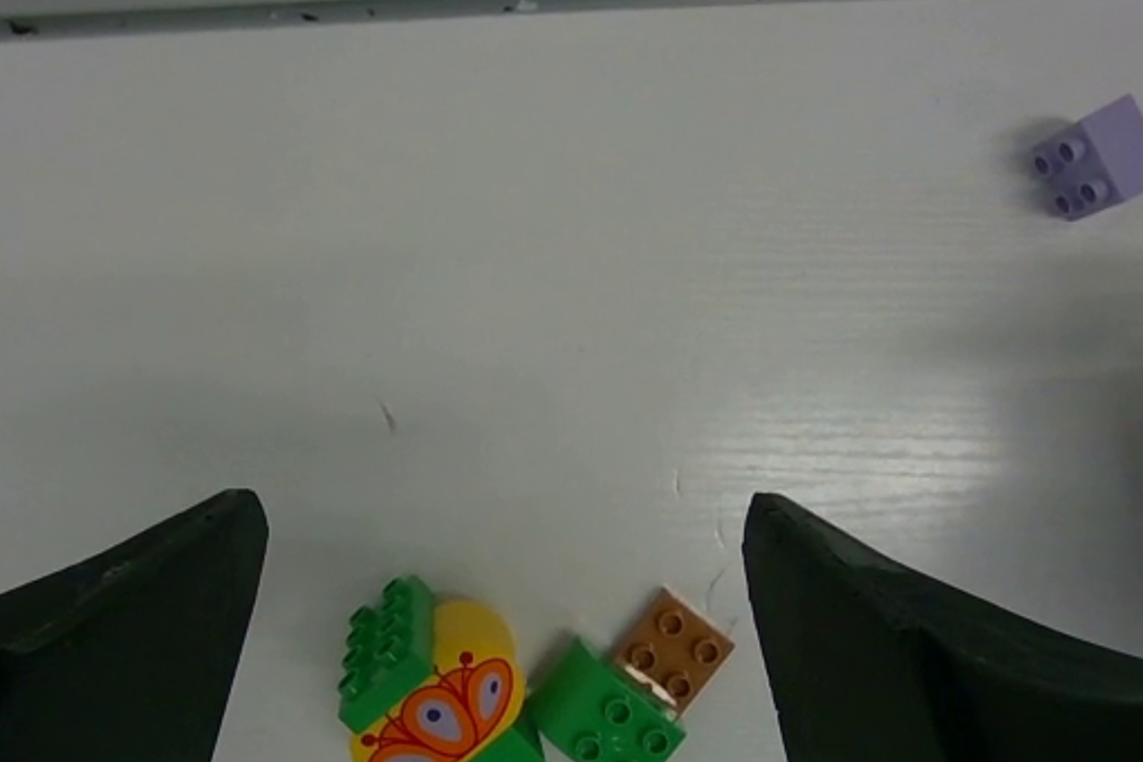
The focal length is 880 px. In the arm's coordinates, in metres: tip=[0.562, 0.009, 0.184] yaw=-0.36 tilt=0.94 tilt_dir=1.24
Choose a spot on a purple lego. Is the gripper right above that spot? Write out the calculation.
Purple lego: pixel (1106, 160)
Going straight down, the gripper lands at: (542, 482)
Offset right in the picture ≈ 0.189 m
Offset up in the picture ≈ 0.105 m
Picture right, in the arm's axes = (cos(yaw), sin(yaw)) = (cos(-0.36), sin(-0.36)) = (0.936, -0.352)
Picture up, in the arm's axes = (-sin(yaw), cos(yaw)) = (0.352, 0.936)
Move = offset right * picture right + offset up * picture up = 0.189 * (0.936, -0.352) + 0.105 * (0.352, 0.936) = (0.214, 0.032) m
Goal = tip + move = (0.562, 0.009) + (0.214, 0.032) = (0.776, 0.041) m
Distance to move = sqrt(0.214^2 + 0.032^2) = 0.216 m
Lined up (within 0.02 m)? 0.216 >= 0.02, so no
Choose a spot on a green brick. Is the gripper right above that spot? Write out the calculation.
Green brick: pixel (388, 635)
Going straight down, the gripper lands at: (542, 482)
Offset right in the picture ≈ -0.048 m
Offset up in the picture ≈ -0.047 m
Picture right, in the arm's axes = (cos(yaw), sin(yaw)) = (cos(-0.36), sin(-0.36)) = (0.936, -0.352)
Picture up, in the arm's axes = (-sin(yaw), cos(yaw)) = (0.352, 0.936)
Move = offset right * picture right + offset up * picture up = -0.048 * (0.936, -0.352) + (-0.047) * (0.352, 0.936) = (-0.061, -0.027) m
Goal = tip + move = (0.562, 0.009) + (-0.061, -0.027) = (0.501, -0.018) m
Distance to move = sqrt((-0.061)^2 + (-0.027)^2) = 0.067 m
Lined up (within 0.02 m)? 0.067 >= 0.02, so no
